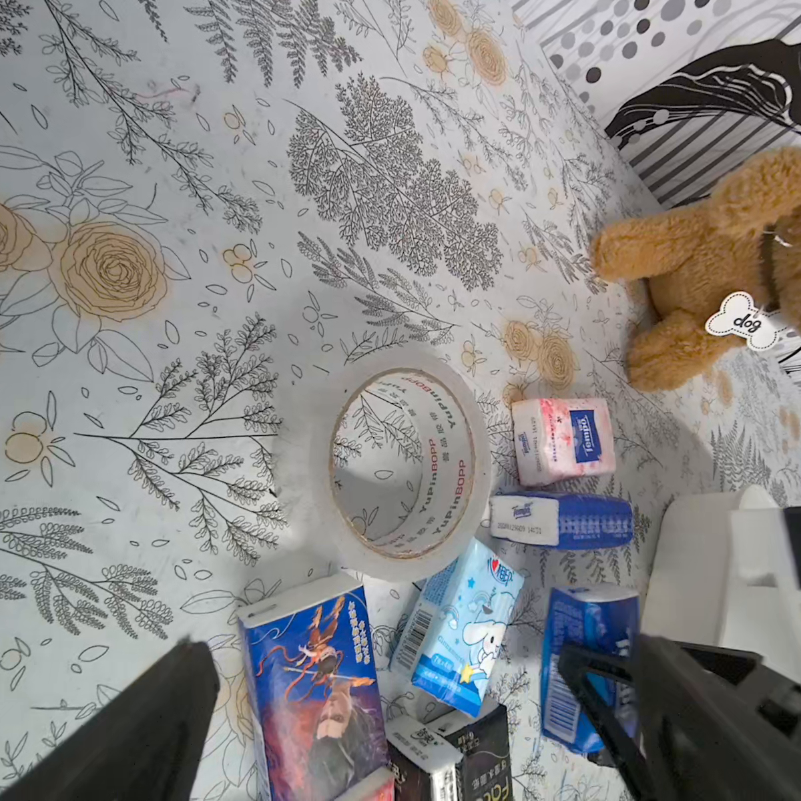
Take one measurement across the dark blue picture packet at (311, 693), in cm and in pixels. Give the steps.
True size ≈ 5.2 cm
Edges: (253, 703), (378, 683)
Apparent size = √((378 - 253)² + (703 - 683)²) = 127 px
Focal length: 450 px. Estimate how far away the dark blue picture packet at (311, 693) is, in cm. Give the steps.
Depth = focal length · true size / apparent size = 450 · 5.2 / 127 = 18.4 cm
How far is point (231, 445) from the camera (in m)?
0.203
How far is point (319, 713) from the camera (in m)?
0.182
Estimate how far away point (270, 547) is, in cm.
20.8
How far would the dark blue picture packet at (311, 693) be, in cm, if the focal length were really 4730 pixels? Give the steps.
Depth = focal length · true size / apparent size = 4730 · 5.2 / 127 = 193.7 cm
